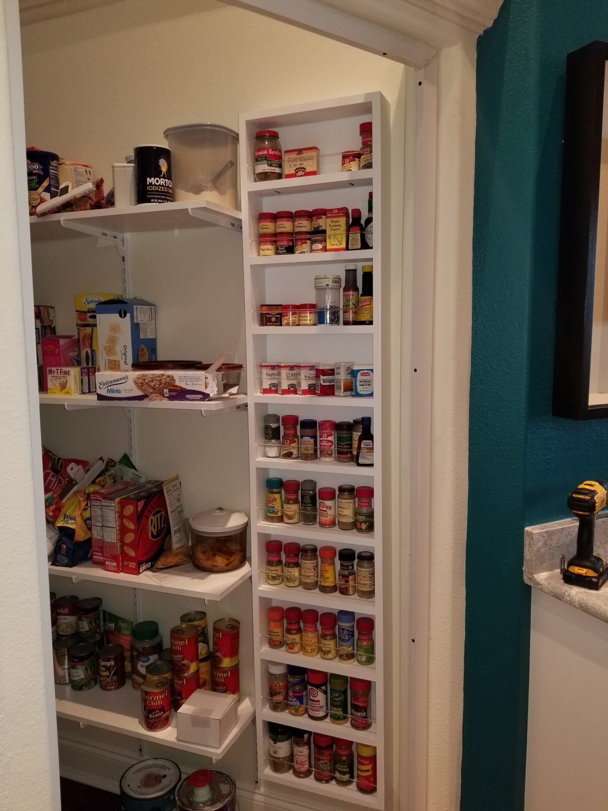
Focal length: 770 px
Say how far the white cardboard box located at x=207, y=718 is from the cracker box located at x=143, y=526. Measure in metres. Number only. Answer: 0.4
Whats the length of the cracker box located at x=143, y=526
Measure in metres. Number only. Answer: 0.2
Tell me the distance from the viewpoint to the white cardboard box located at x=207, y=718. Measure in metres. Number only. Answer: 1.6
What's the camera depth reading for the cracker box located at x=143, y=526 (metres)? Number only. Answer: 1.7
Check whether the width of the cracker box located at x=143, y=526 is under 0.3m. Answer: Yes
